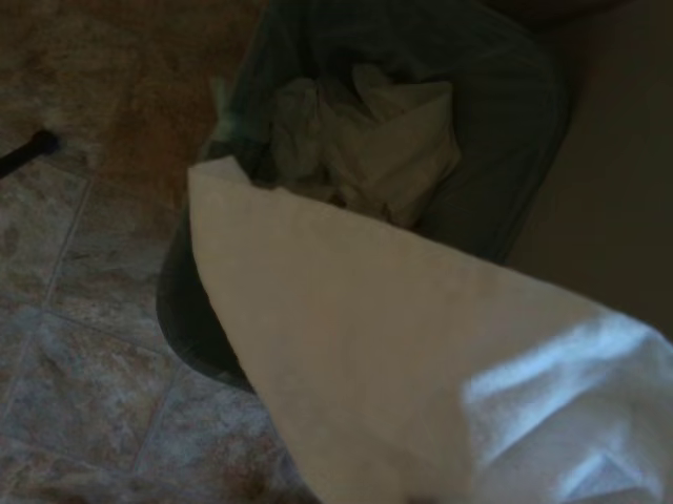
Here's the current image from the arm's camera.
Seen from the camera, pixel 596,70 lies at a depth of 516 millimetres.
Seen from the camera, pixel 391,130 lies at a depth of 676 millimetres.
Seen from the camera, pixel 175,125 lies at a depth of 863 millimetres.
